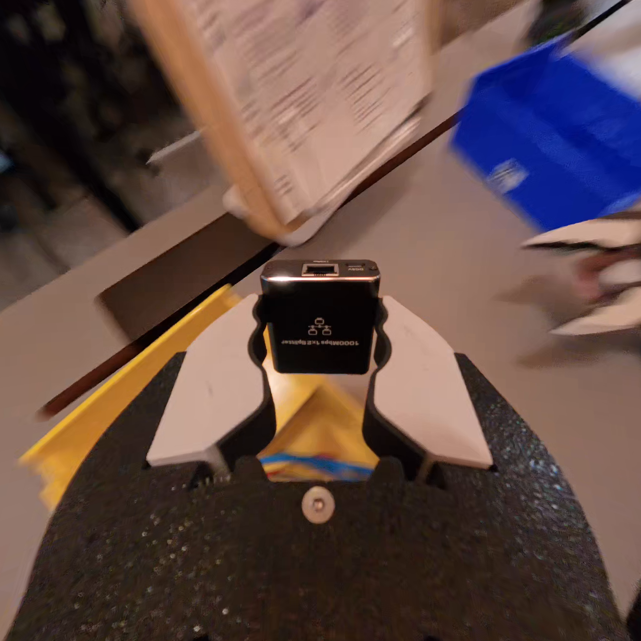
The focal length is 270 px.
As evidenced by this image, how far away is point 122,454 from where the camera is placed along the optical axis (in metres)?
0.061

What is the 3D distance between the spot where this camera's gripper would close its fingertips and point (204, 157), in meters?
1.694

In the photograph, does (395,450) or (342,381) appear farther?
(342,381)

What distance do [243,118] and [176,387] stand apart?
0.840ft

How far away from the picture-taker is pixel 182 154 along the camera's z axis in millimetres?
1457

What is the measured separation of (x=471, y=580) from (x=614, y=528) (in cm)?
45.4

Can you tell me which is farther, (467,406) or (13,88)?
(13,88)

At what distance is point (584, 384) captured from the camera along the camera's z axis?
0.363 metres

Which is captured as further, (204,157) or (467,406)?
(204,157)

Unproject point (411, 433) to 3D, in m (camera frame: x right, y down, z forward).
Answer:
(0.022, 0.027, 0.065)

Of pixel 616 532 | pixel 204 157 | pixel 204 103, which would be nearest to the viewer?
pixel 204 103

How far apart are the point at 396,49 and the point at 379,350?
1.305 ft

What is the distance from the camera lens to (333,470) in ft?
0.937

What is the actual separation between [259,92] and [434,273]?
317 millimetres

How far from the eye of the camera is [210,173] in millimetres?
1416

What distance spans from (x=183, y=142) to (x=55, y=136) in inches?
50.41

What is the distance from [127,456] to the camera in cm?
6.0

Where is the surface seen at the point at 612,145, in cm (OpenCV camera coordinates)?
(49.8, -29.8, 45.9)

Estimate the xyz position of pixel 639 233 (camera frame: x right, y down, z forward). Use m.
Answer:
(0.312, -0.085, 0.263)

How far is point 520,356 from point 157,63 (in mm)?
2480

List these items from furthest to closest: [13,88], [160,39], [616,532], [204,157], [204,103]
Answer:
[204,157] > [13,88] > [616,532] > [204,103] > [160,39]

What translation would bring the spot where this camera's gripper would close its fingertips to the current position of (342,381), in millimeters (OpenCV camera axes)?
(29, 91, 212)

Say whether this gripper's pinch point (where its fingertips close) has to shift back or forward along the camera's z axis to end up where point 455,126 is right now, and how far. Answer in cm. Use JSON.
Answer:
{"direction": "forward", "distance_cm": 38.3}

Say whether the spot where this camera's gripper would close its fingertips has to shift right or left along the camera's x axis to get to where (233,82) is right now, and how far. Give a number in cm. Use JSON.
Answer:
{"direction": "left", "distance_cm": 7.1}

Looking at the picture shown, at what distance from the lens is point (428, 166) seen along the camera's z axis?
0.490 meters

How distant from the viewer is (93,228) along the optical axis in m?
1.295

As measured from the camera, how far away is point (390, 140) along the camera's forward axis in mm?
356
